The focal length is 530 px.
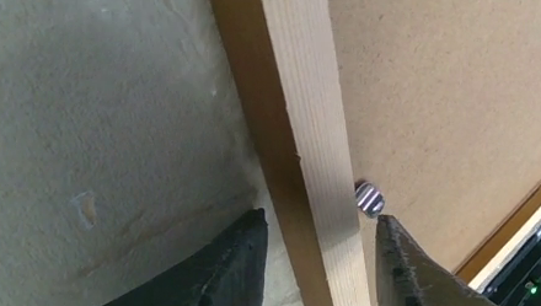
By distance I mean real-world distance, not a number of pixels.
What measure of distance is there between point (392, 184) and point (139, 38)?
11.0 centimetres

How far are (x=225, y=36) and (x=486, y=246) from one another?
8.75 inches

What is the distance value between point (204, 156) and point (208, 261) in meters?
0.031

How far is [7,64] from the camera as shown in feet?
0.304

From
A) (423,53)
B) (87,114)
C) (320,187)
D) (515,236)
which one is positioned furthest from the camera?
(515,236)

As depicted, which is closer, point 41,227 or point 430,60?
point 41,227

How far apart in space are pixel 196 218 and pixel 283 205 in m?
0.025

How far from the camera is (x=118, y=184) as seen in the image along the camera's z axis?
11.8 centimetres

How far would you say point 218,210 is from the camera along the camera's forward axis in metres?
0.141

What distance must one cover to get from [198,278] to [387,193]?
10.3cm

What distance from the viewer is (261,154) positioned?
0.450 feet

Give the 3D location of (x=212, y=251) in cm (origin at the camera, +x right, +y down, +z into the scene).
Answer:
(-1.2, 2.0, 11.2)

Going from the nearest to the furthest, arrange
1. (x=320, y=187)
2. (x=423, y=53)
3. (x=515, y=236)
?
(x=320, y=187) < (x=423, y=53) < (x=515, y=236)

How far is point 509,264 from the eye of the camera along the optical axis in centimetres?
37.3

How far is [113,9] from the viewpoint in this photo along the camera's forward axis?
3.87 inches

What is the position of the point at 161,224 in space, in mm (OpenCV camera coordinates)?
(-25, 17, 131)

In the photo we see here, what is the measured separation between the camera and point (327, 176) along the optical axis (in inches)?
5.29

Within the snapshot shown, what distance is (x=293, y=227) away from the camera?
15.5 centimetres

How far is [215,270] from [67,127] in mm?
39

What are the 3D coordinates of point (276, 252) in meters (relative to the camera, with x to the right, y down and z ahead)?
(0.002, 0.031, 0.167)

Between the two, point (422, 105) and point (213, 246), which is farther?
point (422, 105)

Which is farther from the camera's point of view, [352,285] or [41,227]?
[352,285]

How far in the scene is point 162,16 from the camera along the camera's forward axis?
0.105m
